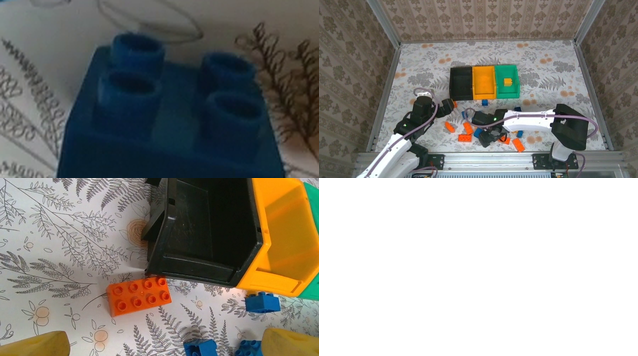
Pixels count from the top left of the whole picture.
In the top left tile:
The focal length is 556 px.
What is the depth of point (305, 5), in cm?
9.9
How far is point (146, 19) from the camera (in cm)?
10.2
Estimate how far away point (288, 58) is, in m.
0.102
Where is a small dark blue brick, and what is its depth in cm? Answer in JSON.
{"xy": [165, 164], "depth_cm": 7.7}
